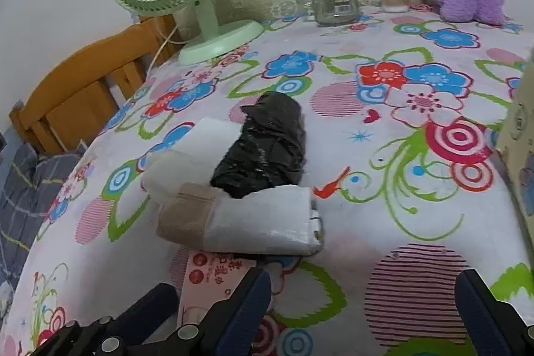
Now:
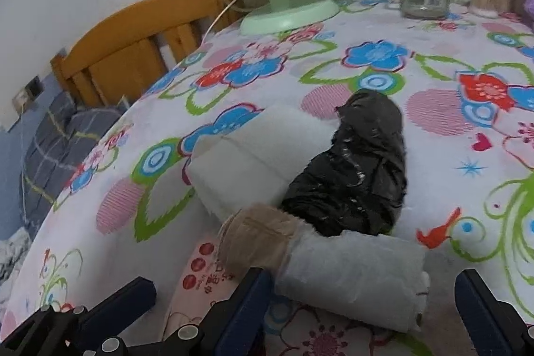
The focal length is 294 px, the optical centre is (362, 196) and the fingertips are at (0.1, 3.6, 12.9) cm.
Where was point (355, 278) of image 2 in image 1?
[260, 218]
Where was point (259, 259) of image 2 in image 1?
[190, 220]
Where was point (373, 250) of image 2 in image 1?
[271, 195]
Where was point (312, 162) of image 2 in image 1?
[230, 150]
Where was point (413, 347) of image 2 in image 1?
[313, 271]
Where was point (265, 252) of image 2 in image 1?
[194, 214]
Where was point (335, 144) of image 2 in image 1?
[243, 133]
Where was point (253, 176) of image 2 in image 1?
[191, 172]
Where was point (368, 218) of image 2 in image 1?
[269, 180]
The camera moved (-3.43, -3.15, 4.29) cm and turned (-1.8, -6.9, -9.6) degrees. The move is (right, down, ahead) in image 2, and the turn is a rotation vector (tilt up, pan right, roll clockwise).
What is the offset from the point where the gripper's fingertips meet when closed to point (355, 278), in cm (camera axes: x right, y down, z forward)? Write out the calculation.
In image 1: (260, 218)
Lens distortion: small
With the camera's turn undone = (260, 218) rotated by (1.8, 6.9, 9.6) degrees = (297, 194)
Parallax in y = 194 − 278 = -84 px
Pixels from centre = 194 − 196 = -2 px
Depth = (focal length × move down − pixels from centre × move ahead) / parallax = (294 × (-3.15) − (-2) × 4.29) / (-84) = (-926.1 − (-8.58)) / (-84) = -917.52 / (-84) = 10.9 cm
Right of the camera = (x − centre x) × depth / focal length = (355 − 362) × 10.9 / 294 = -0.3 cm
Down from the camera = (y − centre y) × depth / focal length = (278 − 196) × 10.9 / 294 = 3.0 cm
Offset = (right, down, depth) − fingertips = (-0.3, 3.0, 10.9) − (0.1, 3.6, 12.9) = (-0.4, -0.6, -2.0) cm
Between the fingers? maybe
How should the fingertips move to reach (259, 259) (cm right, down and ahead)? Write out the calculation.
In image 1: (190, 220)
Lens distortion: large, but it mostly cancels out here
With the camera's turn undone = (190, 220) rotated by (1.8, 6.9, 9.6) degrees = (234, 185)
Parallax in y = 185 − 259 = -74 px
Pixels from centre = 185 − 196 = -11 px
Depth = (focal length × move down − pixels from centre × move ahead) / parallax = (294 × (-3.15) − (-11) × 4.29) / (-74) = (-926.1 − (-47.19)) / (-74) = -878.91 / (-74) = 11.9 cm
Right of the camera ≈ -4.4 cm
Down from the camera ≈ 2.7 cm
Offset = (right, down, depth) − fingertips = (-4.4, 2.7, 11.9) − (0.1, 3.6, 12.9) = (-4.5, -0.9, -1.0) cm
Between the fingers? maybe
